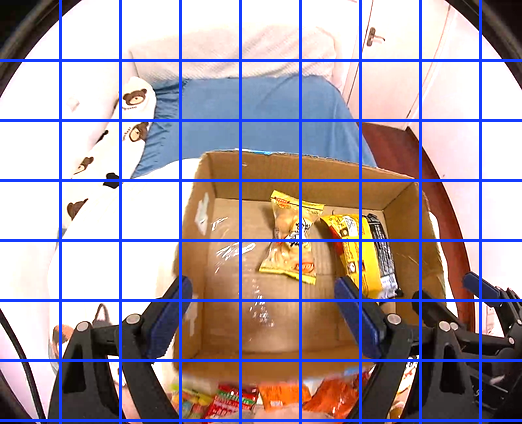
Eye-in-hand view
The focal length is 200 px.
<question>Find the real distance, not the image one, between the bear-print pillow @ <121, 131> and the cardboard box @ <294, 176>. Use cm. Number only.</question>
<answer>109.0</answer>
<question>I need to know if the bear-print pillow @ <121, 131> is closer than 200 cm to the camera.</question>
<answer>Yes</answer>
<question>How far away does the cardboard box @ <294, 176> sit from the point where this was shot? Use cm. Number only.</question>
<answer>27.0</answer>
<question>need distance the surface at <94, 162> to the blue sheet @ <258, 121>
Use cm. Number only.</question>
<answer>88.7</answer>
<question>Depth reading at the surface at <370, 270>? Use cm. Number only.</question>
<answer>25.0</answer>
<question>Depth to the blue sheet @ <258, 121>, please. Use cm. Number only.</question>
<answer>95.1</answer>
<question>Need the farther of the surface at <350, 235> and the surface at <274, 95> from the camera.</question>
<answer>surface at <274, 95></answer>
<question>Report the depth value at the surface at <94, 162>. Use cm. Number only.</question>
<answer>71.5</answer>
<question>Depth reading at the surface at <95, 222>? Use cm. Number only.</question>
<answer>29.6</answer>
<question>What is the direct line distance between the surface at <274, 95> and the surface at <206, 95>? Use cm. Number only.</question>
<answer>42.7</answer>
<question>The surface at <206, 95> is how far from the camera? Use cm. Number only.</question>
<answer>105.9</answer>
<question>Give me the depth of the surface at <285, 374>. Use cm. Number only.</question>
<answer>15.4</answer>
